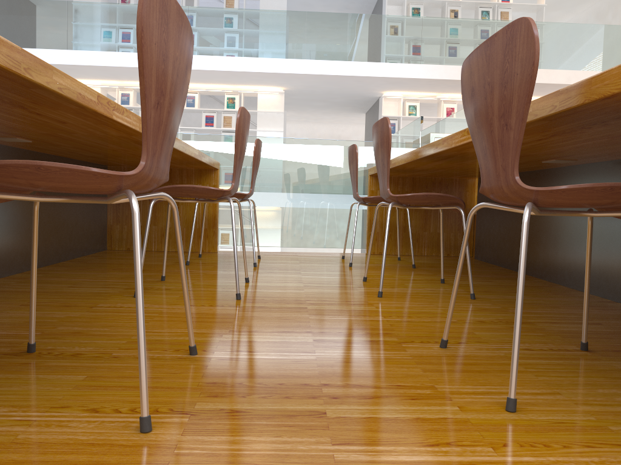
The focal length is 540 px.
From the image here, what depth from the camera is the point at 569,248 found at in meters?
2.45

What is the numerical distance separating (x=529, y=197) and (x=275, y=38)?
795 cm

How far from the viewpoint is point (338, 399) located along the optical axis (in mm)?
967

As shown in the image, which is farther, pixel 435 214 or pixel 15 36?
pixel 15 36

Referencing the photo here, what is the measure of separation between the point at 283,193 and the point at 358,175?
0.55 meters

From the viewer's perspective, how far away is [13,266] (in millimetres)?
2351

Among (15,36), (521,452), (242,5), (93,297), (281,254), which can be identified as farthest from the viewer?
(242,5)

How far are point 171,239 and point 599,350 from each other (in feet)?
9.11

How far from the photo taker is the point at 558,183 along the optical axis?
101 inches

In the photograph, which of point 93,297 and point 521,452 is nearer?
point 521,452

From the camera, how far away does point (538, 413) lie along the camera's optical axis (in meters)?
0.93

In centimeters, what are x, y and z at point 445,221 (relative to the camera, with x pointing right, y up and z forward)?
(96, 8, 381)

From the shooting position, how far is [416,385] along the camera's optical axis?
1053 mm

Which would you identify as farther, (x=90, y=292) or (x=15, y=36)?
(x=15, y=36)

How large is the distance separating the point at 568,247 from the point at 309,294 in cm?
126

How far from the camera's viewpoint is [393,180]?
3.78m

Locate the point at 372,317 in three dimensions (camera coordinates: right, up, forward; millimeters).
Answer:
(194, -266, 1680)

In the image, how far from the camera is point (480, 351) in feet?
4.33

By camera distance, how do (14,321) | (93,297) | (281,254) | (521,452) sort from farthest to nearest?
1. (281,254)
2. (93,297)
3. (14,321)
4. (521,452)

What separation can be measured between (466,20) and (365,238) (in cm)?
606

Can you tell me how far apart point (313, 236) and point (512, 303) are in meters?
1.95

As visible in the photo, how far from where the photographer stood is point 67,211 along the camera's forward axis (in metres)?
2.91

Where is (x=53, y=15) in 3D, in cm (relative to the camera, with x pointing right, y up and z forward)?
(-391, 331, 819)
